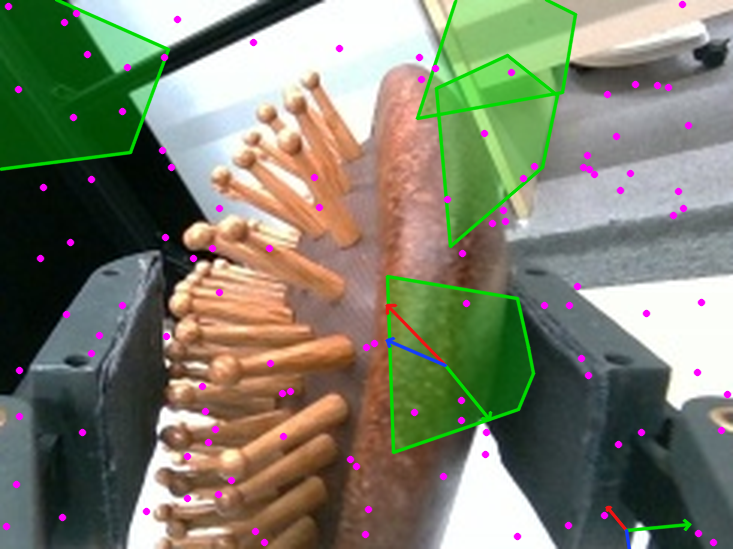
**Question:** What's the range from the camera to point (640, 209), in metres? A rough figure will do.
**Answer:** 1.4 metres

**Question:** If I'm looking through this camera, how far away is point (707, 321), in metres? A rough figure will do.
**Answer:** 0.3 metres

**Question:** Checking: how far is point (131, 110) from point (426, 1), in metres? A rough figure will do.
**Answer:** 0.6 metres

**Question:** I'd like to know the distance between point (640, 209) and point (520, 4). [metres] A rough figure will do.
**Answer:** 0.5 metres

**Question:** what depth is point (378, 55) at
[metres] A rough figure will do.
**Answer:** 1.3 metres

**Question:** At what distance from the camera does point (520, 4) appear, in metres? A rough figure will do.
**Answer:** 1.2 metres

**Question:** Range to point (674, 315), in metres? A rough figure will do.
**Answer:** 0.3 metres

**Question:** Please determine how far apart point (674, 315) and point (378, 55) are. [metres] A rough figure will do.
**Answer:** 1.1 metres

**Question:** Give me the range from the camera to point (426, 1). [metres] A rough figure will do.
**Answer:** 1.2 metres

